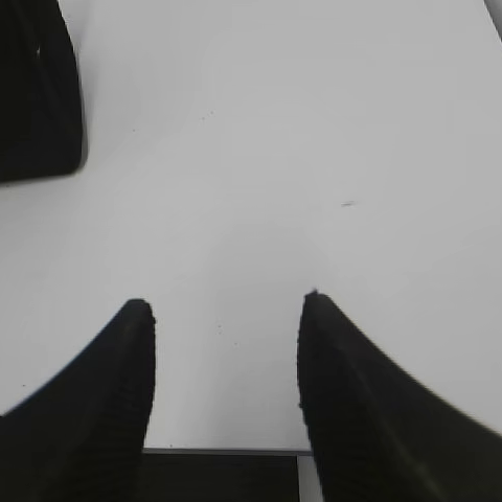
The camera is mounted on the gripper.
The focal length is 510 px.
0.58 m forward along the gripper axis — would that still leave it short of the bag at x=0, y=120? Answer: no
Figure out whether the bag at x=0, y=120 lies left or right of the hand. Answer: left
